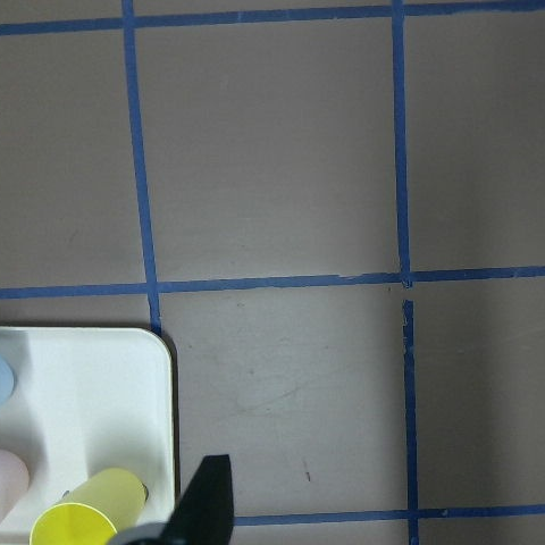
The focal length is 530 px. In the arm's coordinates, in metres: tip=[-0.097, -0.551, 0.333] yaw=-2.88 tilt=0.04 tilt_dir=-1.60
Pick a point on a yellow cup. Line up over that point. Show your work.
Yellow cup: pixel (105, 505)
Going straight down, the gripper lands at: (362, 306)
Gap right in the image ≈ -0.224 m
Gap up in the image ≈ -0.157 m
Image right, in the arm's axes = (cos(yaw), sin(yaw)) = (cos(-2.88), sin(-2.88)) = (-0.966, -0.259)
Image up, in the arm's axes = (-sin(yaw), cos(yaw)) = (0.259, -0.966)
Move = gap right × image right + gap up × image up = -0.224 × (-0.966, -0.259) + (-0.157) × (0.259, -0.966) = (0.176, 0.210) m
Target = tip + move = (-0.097, -0.551) + (0.176, 0.210) = (0.079, -0.341) m
Length of the move = √(0.176² + 0.210²) = 0.274 m
Lined up already (within 0.02 m)? 0.274 ≥ 0.02, so no
